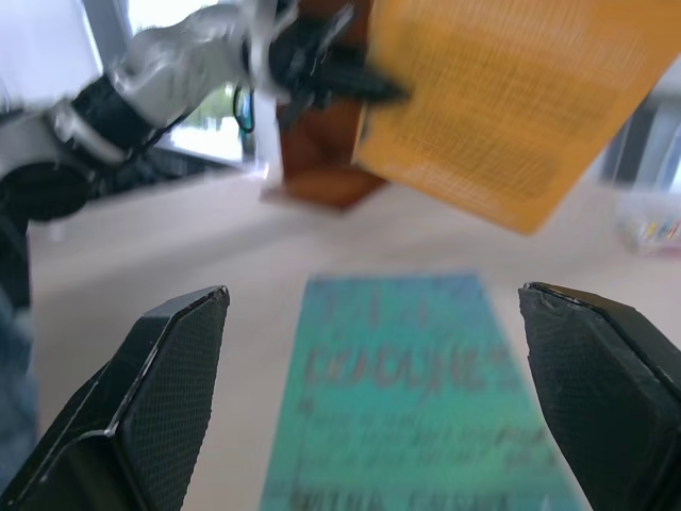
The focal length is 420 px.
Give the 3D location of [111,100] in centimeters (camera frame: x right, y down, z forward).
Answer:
(-17.2, -11.9, 32.2)

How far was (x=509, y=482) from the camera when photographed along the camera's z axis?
230mm

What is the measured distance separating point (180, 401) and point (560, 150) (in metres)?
0.31

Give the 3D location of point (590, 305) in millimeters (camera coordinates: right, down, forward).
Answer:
(48, 9, 78)

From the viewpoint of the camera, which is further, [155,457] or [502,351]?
[502,351]

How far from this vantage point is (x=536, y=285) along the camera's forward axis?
95 mm

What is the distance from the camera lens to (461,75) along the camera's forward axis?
0.29 meters

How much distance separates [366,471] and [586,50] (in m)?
0.29

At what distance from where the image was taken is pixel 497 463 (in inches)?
9.45

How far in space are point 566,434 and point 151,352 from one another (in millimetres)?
77

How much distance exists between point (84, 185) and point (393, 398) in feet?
1.00

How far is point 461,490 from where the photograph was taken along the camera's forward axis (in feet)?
0.75

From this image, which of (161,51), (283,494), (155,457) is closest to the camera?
(155,457)

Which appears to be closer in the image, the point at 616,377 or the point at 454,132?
the point at 616,377

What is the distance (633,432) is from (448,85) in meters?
0.28

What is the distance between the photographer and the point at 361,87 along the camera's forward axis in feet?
1.04

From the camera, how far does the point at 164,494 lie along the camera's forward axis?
0.216 ft

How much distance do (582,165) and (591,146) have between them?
15 millimetres

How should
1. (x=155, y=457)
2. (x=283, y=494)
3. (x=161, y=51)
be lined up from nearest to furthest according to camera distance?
1. (x=155, y=457)
2. (x=283, y=494)
3. (x=161, y=51)

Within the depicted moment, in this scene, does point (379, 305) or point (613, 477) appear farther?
point (379, 305)

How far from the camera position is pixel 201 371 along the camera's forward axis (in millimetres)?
83

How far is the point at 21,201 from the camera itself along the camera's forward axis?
339 mm

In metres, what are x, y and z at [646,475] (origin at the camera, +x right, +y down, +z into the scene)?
(0.045, 0.032, 0.060)
